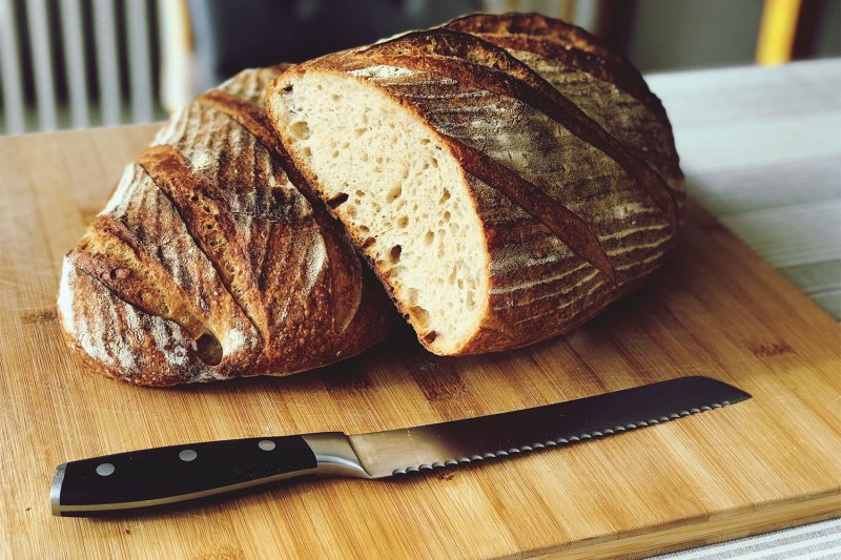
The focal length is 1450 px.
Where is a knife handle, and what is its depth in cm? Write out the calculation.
Location: (195, 471)
Endpoints: (49, 493), (352, 452)
Size in pixels = sqrt((352 - 49)^2 + (493 - 452)^2) = 306 px
Real size ≈ 13.2 cm
Depth = focal length * real size / size in pixels = 1450 * 13.2 / 306 = 62.5 cm
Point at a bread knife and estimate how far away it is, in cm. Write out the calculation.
Location: (370, 450)
Endpoints: (49, 497), (749, 397)
Size in pixels = sqrt((749 - 49)^2 + (497 - 397)^2) = 707 px
Real size ≈ 31.5 cm
Depth = focal length * real size / size in pixels = 1450 * 31.5 / 707 = 64.6 cm
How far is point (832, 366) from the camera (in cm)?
74.5
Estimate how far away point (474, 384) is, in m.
0.717
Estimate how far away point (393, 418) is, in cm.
69.1
